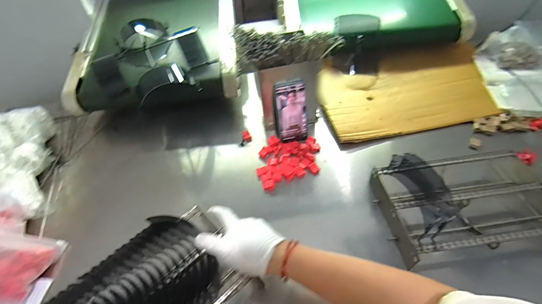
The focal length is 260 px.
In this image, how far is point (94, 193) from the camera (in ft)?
2.135

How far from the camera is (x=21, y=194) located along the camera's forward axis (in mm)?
589

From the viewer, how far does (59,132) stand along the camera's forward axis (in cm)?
80.3

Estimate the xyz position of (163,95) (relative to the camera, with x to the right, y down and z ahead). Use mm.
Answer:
(-286, -150, 703)

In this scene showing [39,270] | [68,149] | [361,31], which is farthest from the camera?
[361,31]

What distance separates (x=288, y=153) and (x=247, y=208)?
0.976 meters

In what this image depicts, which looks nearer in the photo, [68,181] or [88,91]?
[68,181]

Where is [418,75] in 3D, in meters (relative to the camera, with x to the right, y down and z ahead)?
(0.446, -0.232, 0.799)

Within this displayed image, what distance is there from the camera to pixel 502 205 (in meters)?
0.606

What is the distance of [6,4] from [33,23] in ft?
0.444

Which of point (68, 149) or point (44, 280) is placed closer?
point (44, 280)

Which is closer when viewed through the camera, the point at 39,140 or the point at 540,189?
the point at 540,189

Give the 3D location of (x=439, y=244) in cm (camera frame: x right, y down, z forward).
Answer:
(29.4, 16.0, 45.9)

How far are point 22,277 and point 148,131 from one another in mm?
471

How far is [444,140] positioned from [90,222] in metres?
0.905

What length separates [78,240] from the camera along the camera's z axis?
571 mm

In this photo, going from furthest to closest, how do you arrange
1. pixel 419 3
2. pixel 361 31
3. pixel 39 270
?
1. pixel 419 3
2. pixel 361 31
3. pixel 39 270

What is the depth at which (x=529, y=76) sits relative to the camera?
779 mm

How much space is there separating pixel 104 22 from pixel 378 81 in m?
0.929

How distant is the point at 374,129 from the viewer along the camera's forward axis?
730 millimetres

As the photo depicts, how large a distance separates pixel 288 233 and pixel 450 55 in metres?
1.190

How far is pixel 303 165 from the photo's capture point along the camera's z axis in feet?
2.132

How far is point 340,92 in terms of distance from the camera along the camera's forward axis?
2.516 feet
